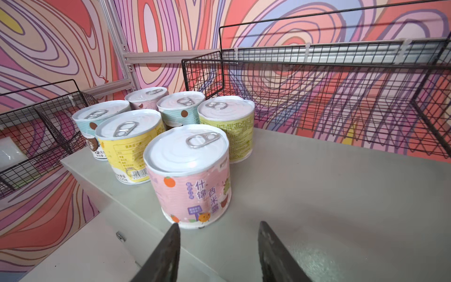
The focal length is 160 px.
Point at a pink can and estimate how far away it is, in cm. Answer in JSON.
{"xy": [192, 171], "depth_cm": 11.4}
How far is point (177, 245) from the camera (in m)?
0.086
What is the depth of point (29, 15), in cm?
40.8
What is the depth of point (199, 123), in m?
0.241
